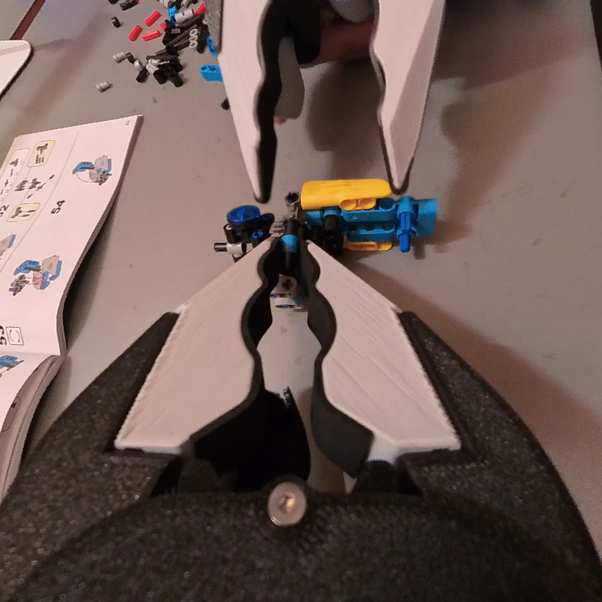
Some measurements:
How far from the camera would you say the round dark-blue knob at 243,217 is?
154 mm

Which is nearer to us in this shot, pixel 340,407 or the grey tabletop at 507,312?
pixel 340,407

Could you check which is nearer to the camera, pixel 317,344 or pixel 324,382?
pixel 324,382

distance camera pixel 175,467
63 mm

Checking: how far is pixel 433,191 from my camera right now?
179 mm

